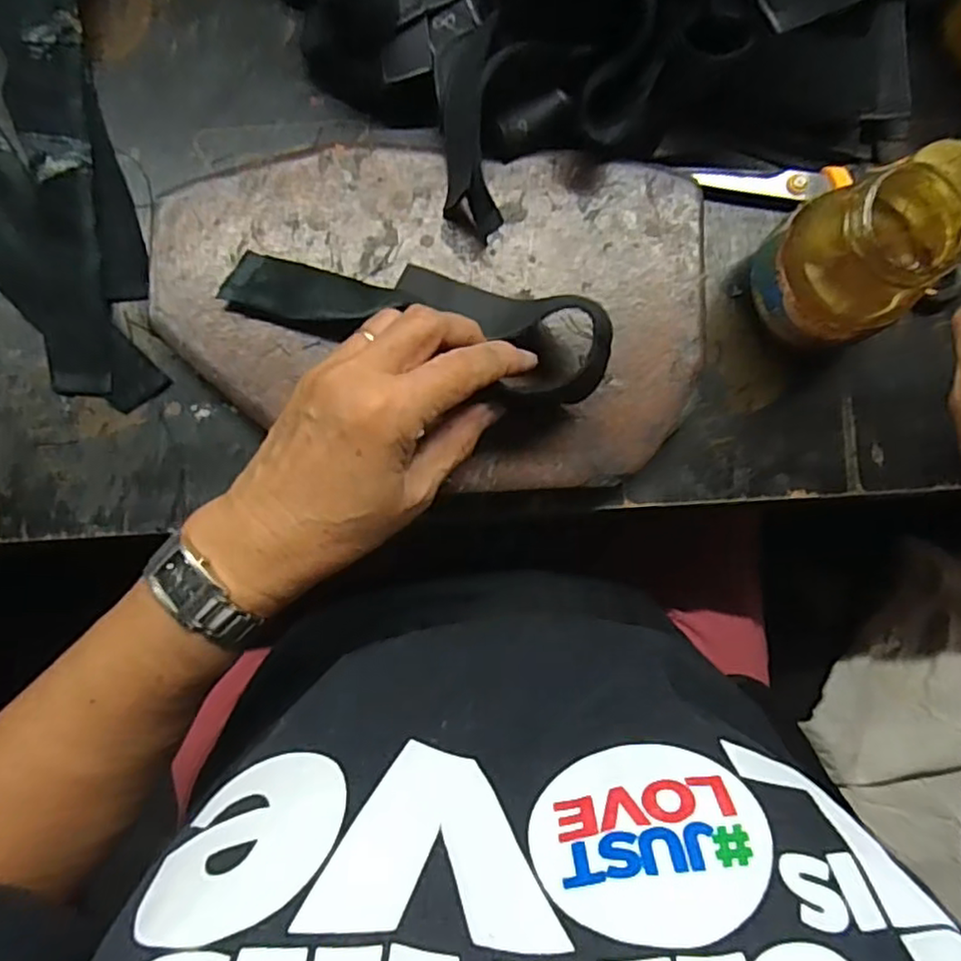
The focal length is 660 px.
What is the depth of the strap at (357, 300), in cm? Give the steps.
Edge pixels: (219, 288), (609, 360)
Actual span: about 18.9 cm
Apparent span = sqrt((609 - 219)^2 + (360 - 288)^2) = 397 px
Depth = focal length * actual span / apparent span = 660 * 18.9 / 397 = 31.4 cm
